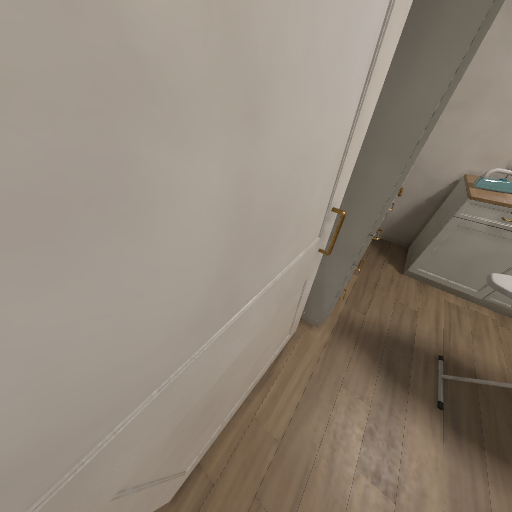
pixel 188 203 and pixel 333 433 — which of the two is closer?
pixel 188 203

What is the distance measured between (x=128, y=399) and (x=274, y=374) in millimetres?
1184

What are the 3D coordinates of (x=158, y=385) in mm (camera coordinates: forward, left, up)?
(353, 191, -254)

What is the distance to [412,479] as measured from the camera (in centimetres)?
93.2

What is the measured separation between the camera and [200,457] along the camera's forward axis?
0.940 meters

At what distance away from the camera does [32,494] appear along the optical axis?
24.5 cm

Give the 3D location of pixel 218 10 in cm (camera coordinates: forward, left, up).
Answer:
(15.7, 3.3, 21.3)

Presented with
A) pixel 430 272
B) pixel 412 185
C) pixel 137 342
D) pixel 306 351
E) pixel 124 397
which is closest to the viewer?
pixel 137 342

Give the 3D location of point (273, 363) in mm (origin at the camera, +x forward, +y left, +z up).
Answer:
(1320, -128, -788)

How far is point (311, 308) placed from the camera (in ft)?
4.655

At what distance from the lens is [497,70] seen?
52.30 inches

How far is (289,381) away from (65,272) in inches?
56.32

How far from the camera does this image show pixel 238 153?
0.794 ft

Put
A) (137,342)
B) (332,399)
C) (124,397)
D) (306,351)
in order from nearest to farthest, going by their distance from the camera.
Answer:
(137,342) → (124,397) → (332,399) → (306,351)

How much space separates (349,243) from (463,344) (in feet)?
4.861

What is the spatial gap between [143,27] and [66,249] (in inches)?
7.06

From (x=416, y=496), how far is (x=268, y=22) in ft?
5.852

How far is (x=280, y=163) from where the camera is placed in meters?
0.321

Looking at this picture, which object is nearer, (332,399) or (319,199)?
(319,199)

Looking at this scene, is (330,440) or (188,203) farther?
(330,440)

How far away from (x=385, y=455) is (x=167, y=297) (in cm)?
152.3

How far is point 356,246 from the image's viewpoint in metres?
0.918

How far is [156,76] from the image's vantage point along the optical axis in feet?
0.479
